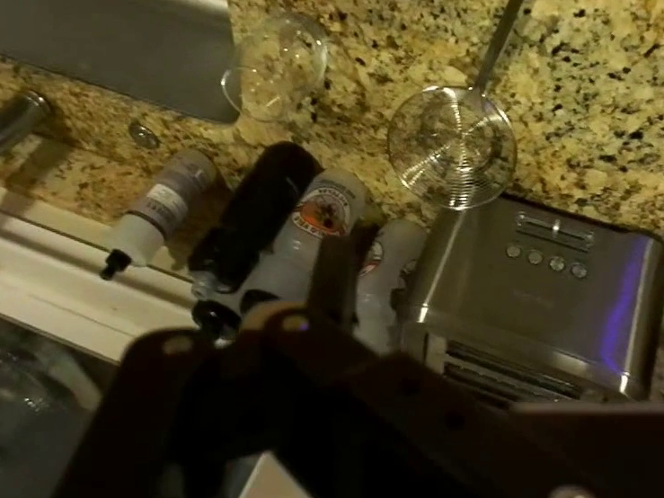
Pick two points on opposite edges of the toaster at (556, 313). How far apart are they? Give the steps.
Actual size ≈ 25.7 cm
Edges: (413, 275), (657, 341)
Size in the image = √((657 - 413)² + (341 - 275)²) = 253 px
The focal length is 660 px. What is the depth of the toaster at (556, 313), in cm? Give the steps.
Distance = focal length × actual size / size in the image = 660 × 25.7 / 253 = 67.0 cm
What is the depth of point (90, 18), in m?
1.03
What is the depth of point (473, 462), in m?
0.07
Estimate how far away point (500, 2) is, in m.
0.60
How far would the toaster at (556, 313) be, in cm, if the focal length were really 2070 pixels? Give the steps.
Distance = focal length × actual size / size in the image = 2070 × 25.7 / 253 = 210.3 cm
